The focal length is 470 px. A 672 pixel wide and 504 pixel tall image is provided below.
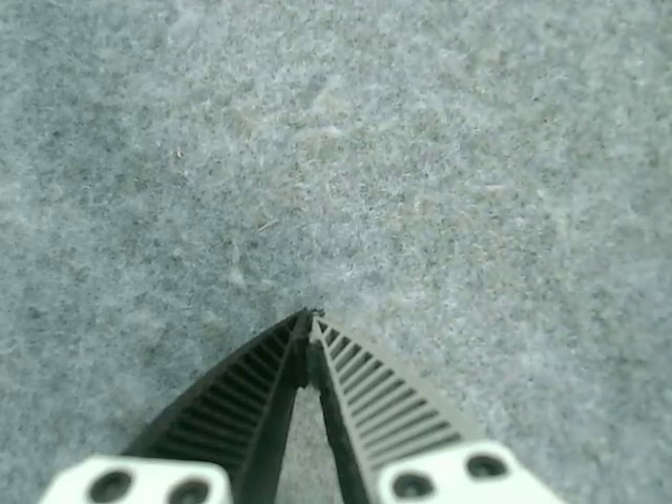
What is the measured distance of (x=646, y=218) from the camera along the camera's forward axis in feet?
0.449

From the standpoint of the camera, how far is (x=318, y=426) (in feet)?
0.432

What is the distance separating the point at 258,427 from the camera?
8.6 centimetres

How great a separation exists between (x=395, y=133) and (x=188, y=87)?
0.063 metres

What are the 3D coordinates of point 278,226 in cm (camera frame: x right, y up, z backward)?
(-1.7, 0.7, -13.8)

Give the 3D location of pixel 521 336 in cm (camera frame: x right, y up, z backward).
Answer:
(5.2, -2.4, -13.4)

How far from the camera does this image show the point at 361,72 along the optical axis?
0.143 m

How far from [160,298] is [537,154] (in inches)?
4.60

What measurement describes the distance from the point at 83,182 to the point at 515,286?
0.423 ft

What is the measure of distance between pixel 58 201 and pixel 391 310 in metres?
0.102

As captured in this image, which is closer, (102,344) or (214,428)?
(214,428)

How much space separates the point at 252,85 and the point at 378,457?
111 mm

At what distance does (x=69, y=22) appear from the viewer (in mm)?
146

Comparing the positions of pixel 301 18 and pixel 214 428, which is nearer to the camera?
pixel 214 428

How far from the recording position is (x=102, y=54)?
0.144 metres

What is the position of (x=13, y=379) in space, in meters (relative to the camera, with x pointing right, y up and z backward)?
(-0.091, -0.036, -0.134)

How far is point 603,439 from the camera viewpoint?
131 mm

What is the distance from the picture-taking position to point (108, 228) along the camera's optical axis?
13.8 centimetres

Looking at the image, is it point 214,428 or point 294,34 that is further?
point 294,34

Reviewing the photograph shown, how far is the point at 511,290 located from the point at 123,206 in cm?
11.5

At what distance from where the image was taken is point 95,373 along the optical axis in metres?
0.134
